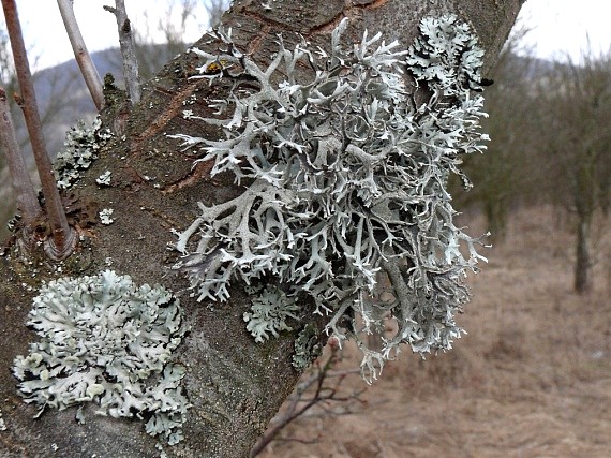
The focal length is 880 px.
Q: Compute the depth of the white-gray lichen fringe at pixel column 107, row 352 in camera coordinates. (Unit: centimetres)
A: 24.3 cm
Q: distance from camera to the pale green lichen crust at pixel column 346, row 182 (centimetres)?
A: 26.5 cm
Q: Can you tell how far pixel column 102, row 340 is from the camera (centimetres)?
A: 24.4 cm
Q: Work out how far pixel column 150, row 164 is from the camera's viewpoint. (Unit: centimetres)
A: 27.0 cm
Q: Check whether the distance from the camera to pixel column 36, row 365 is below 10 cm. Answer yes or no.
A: no
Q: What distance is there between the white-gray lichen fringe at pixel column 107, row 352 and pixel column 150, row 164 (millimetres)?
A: 61 mm
